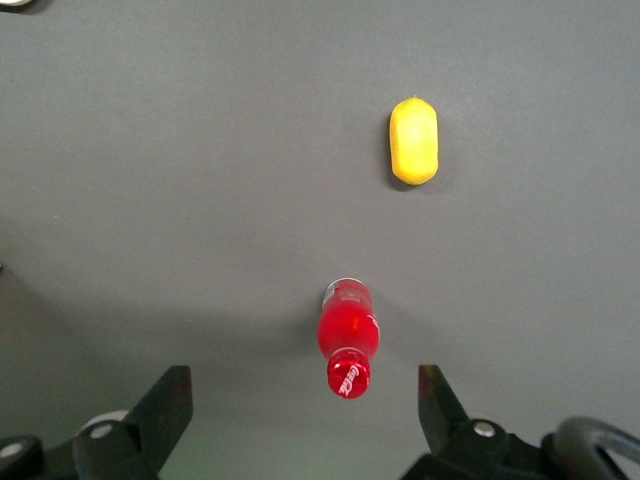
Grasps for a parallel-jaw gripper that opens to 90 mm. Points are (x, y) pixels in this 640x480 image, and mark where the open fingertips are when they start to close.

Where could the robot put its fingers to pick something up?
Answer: [[378, 146], [440, 141]]

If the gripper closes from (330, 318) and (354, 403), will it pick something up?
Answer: Yes

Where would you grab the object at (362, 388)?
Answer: [[313, 362], [383, 357]]

